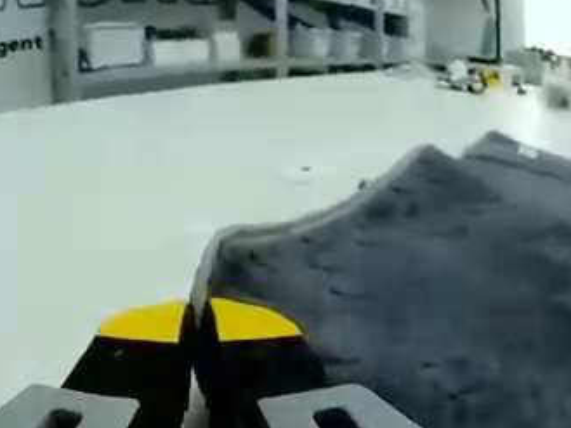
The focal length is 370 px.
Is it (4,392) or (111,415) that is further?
(4,392)

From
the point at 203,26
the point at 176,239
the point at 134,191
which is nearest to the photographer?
the point at 176,239

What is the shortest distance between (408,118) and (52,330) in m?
0.679

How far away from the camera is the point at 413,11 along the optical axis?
14.557ft

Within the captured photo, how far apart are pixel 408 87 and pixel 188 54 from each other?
6.447 ft

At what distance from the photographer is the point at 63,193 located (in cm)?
29.9

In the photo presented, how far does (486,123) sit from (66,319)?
30.45 inches

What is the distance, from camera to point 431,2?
4.929 metres

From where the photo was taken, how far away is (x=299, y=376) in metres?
0.085

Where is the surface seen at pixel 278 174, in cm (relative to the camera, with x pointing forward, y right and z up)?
(38.4, -0.7, 4.1)

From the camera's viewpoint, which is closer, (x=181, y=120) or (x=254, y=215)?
(x=254, y=215)

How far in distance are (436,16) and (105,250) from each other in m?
6.199

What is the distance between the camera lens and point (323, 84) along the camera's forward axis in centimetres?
108.2

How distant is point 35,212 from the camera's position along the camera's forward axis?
0.257 meters

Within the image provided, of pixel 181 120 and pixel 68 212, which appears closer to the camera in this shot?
pixel 68 212

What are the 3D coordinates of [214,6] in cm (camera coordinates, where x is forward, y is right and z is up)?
(300.2, -60.0, 193.4)

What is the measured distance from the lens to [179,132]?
511 millimetres

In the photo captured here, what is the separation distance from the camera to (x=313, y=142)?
49.4 cm

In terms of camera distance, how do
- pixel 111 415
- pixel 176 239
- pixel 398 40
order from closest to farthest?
pixel 111 415 → pixel 176 239 → pixel 398 40

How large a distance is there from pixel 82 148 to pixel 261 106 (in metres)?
0.392

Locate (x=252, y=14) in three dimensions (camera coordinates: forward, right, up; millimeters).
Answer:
(3285, -260, 1969)

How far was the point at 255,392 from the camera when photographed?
79mm

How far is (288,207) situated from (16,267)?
217 millimetres
